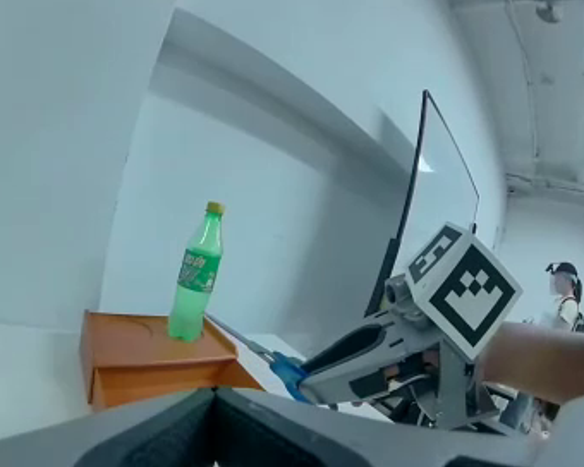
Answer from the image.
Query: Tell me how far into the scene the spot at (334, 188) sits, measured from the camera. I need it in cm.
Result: The depth is 106.7cm.
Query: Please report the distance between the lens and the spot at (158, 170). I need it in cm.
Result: Looks like 59.2cm.
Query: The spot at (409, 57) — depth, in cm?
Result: 112.9cm, roughly.
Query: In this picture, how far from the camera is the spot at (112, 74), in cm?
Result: It's roughly 35.0cm from the lens.
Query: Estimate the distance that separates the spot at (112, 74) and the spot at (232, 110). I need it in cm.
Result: Looks like 39.1cm.
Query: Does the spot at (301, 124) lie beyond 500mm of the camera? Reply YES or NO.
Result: YES
